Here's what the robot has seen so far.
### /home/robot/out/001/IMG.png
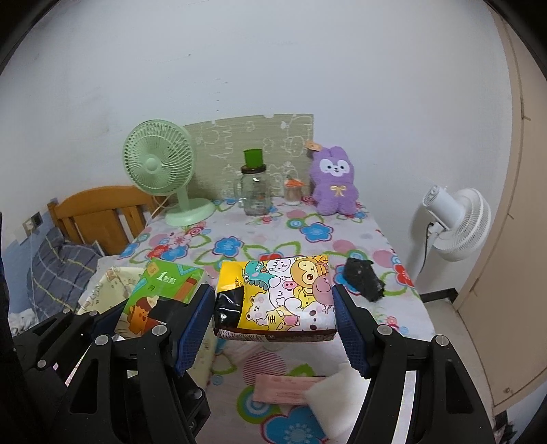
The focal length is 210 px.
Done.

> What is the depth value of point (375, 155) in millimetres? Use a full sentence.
The image puts point (375, 155) at a depth of 630mm.
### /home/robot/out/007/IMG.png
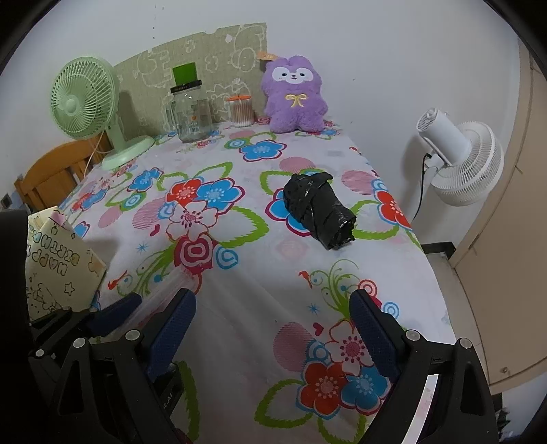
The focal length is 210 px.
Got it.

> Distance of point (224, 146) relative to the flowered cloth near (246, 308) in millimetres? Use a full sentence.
The estimated distance from point (224, 146) to the flowered cloth near (246, 308) is 333mm.
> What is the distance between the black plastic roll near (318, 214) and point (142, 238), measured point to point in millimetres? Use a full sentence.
Going straight from the black plastic roll near (318, 214) to point (142, 238) covers 202mm.
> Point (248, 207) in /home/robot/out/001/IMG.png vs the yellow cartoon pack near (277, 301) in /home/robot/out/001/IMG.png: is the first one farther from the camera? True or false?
true
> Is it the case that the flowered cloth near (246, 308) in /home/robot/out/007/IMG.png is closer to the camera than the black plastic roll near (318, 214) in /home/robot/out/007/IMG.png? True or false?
true
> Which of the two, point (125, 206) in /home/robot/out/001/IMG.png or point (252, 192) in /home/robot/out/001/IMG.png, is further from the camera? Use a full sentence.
Between point (252, 192) in /home/robot/out/001/IMG.png and point (125, 206) in /home/robot/out/001/IMG.png, the one that lies farther from the camera is point (125, 206) in /home/robot/out/001/IMG.png.
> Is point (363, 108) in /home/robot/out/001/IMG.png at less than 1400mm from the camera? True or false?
true
